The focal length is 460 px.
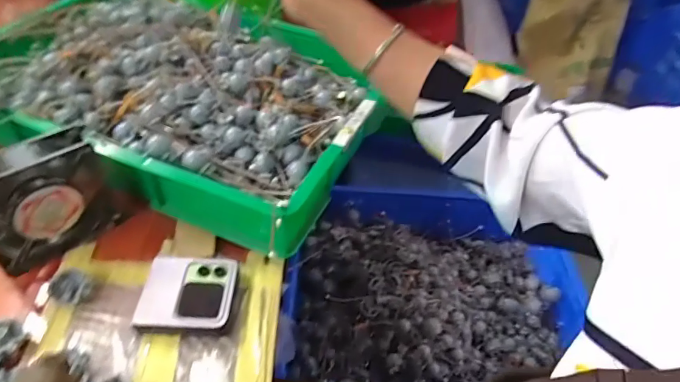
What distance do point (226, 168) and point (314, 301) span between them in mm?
574

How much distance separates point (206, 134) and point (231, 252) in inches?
6.35

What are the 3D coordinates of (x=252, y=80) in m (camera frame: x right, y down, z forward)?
(-0.122, -0.154, 0.635)

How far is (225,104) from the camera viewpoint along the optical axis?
0.588 metres

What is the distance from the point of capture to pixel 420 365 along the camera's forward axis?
2.755 feet

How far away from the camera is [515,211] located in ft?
1.331

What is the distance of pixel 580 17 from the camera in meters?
2.516

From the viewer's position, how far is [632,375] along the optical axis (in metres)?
0.223

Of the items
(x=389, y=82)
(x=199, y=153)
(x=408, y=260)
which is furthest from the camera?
(x=408, y=260)

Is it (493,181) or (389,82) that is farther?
(389,82)

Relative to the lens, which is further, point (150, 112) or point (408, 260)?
point (408, 260)

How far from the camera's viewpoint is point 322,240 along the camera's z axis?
3.428 ft

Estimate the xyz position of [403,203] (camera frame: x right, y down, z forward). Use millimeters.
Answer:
(159, 31, 1161)

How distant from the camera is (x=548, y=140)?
0.374 meters

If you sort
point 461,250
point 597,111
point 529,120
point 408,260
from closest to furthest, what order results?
point 597,111 < point 529,120 < point 408,260 < point 461,250

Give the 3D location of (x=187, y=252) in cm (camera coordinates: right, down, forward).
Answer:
(-16.2, 6.5, 48.5)

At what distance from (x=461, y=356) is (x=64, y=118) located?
76.4 centimetres

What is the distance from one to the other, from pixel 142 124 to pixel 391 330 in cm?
57.3

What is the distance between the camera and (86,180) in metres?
0.509

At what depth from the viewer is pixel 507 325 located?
1.003 meters

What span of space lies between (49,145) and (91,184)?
0.253ft

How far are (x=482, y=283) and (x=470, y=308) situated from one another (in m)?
0.089

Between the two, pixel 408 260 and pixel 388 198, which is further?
pixel 388 198
